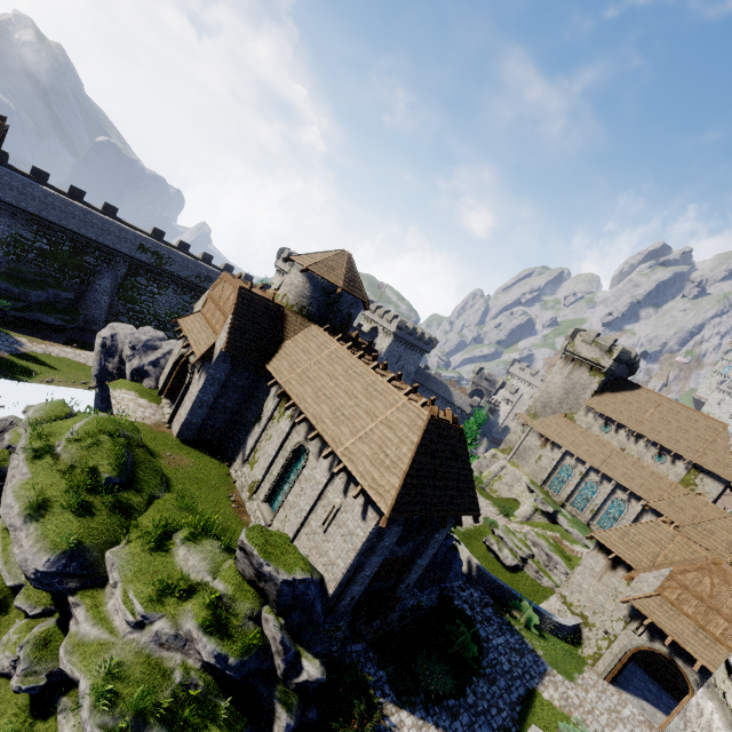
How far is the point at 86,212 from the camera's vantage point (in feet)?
117

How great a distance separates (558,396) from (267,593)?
48.0 meters

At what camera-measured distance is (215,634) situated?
11.1 metres

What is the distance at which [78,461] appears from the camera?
14219 mm

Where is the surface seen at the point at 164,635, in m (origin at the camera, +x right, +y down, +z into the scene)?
(-6.12, 8.16, 11.09)

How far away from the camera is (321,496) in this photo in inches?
621

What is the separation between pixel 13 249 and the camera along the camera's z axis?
113 ft

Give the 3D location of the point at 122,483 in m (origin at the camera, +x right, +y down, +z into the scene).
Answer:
(-9.66, 4.66, 14.55)

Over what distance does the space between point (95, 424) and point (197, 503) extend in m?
5.55

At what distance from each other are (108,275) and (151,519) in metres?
34.9

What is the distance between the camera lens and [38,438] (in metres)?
14.8

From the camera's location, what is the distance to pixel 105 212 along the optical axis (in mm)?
39656

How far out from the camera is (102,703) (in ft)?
32.3

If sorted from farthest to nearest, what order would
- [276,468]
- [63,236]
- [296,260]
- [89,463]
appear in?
1. [63,236]
2. [296,260]
3. [276,468]
4. [89,463]

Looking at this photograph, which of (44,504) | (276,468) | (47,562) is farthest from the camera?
(276,468)

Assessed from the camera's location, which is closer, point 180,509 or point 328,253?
point 180,509

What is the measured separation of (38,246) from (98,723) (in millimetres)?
41232

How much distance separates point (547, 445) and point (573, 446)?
3.00 meters

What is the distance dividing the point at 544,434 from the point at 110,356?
46.6 meters

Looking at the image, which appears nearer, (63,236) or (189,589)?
(189,589)

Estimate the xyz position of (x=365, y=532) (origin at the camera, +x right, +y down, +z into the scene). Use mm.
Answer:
(-21, 6245, 13734)

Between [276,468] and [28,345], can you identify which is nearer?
[276,468]

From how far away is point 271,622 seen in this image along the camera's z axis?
39.4 ft
